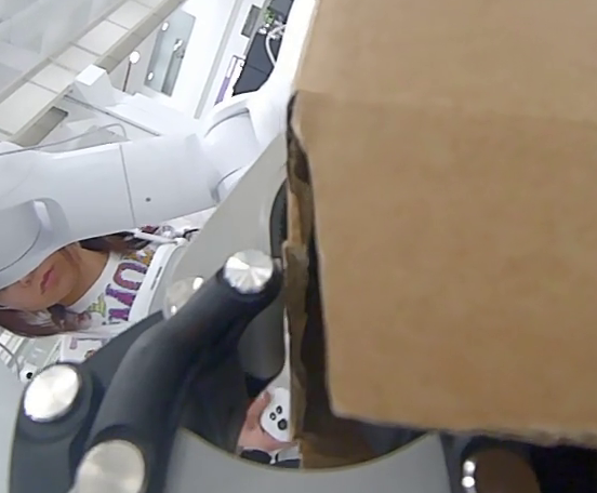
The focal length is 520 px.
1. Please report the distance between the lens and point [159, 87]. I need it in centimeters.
Around 588.0 centimeters.
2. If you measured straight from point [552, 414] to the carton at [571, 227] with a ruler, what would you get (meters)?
Looks like 0.020 meters.
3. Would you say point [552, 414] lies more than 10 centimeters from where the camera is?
no
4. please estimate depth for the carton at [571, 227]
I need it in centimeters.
Approximately 5.9 centimeters.
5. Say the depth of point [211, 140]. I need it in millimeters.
It's about 496 millimeters away.
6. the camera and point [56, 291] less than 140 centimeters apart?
yes
